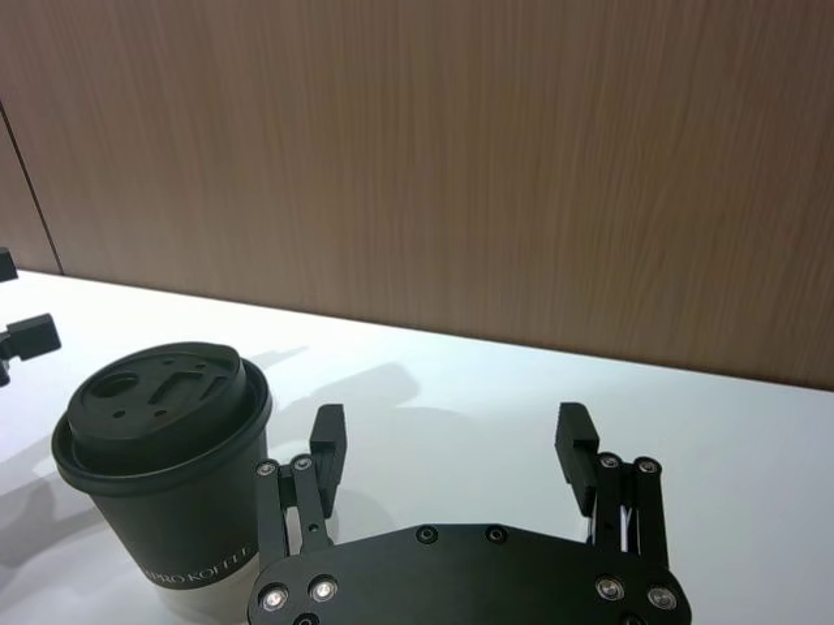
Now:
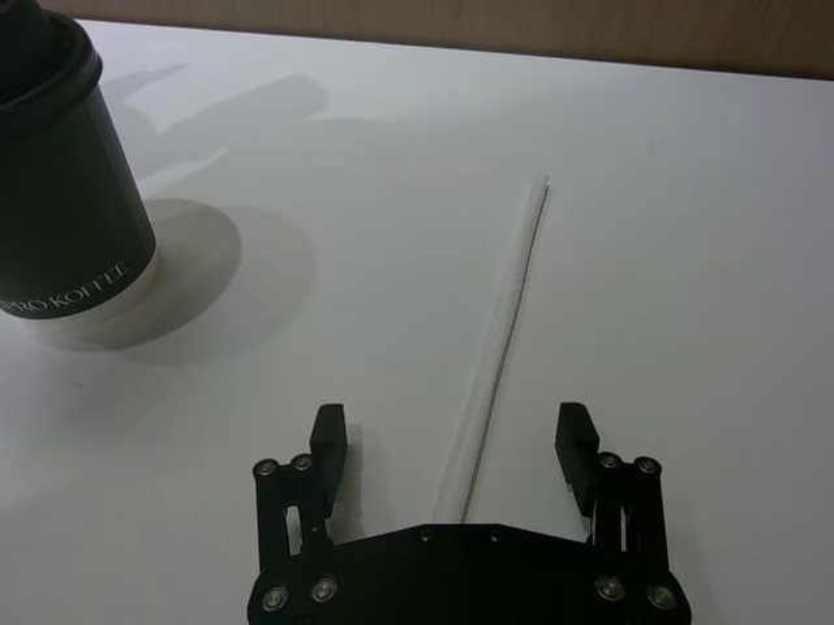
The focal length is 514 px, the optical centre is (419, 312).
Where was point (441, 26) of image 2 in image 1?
[512, 328]
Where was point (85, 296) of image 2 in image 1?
[214, 573]
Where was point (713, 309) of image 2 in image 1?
out of view
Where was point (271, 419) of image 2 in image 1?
out of view
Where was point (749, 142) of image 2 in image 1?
[795, 453]
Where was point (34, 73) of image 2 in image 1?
[233, 420]
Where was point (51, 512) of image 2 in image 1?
out of view
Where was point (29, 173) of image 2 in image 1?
[211, 489]
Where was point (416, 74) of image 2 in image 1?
[491, 368]
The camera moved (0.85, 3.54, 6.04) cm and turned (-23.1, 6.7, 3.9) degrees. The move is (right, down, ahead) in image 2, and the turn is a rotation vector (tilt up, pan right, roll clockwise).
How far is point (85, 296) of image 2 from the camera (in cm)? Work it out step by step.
Same point in image 1: (214, 573)
Lens distortion: small
Corrected for the turn = (214, 573) rotated by (23.1, -6.7, -3.9) degrees = (179, 367)
Disparity in x = 179 - 85 = 94 px
Pixels from centre = 179 - 419 = -240 px
Depth = (focal length · move right - pixels from centre · move ahead) / disparity = (514 · 0.85 - (-240) · 6.04) / 94 = (436.9 - (-1449.6)) / 94 = 1886.5 / 94 = 20.1 cm
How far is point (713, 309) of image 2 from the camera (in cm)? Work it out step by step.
Same point in image 1: out of view, so can't triangulate
Estimated depth ≈ 22.1 cm
